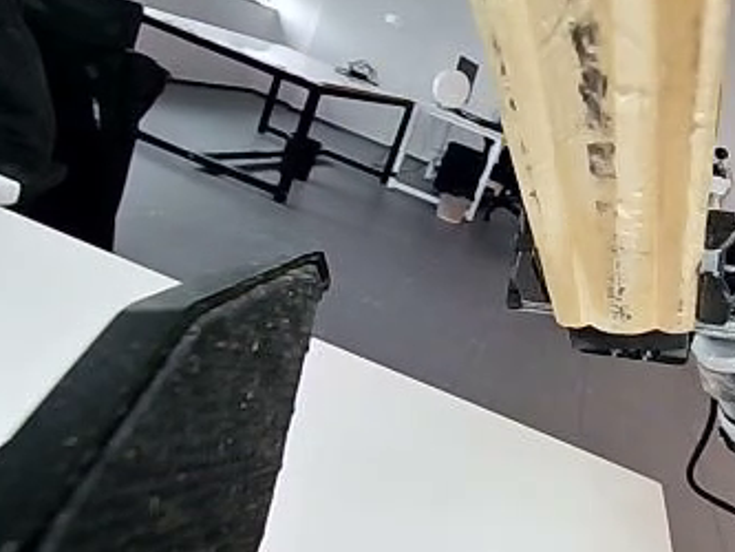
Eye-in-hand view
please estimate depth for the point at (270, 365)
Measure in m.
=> Approximately 0.089 metres.
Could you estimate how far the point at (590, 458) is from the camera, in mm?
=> That's 638 millimetres.
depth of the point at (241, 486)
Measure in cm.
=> Its depth is about 8.1 centimetres.
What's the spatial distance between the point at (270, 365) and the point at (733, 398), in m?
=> Close to 0.329 metres.
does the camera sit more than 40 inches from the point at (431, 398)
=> No.
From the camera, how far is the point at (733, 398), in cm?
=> I'd say 33.7 centimetres.
